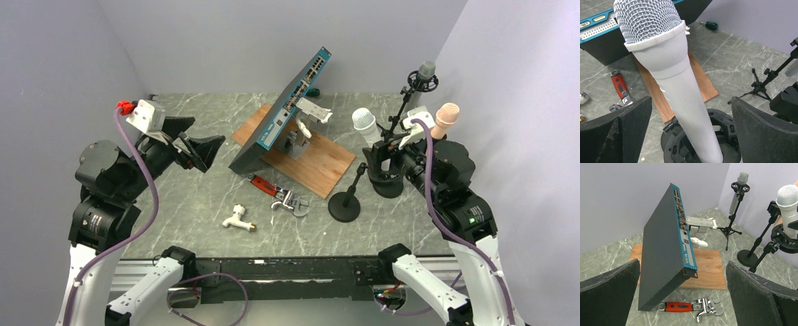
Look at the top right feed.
Can you tell how far the white microphone @ (668, 57) is from the camera? Answer in inches. Just the number.

4

which is nearer, the surface at (586, 7) or the surface at (635, 67)

surface at (635, 67)

Out of the surface at (745, 17) and the surface at (704, 118), which is closer in?

surface at (704, 118)

Please tell me the depth of the surface at (659, 13) as seen from the camera. Answer in inches. Just the number.

4

If you stretched a string from the surface at (594, 73) straight to the surface at (659, 13), how long would it be? Answer in inches. Just the number.

23

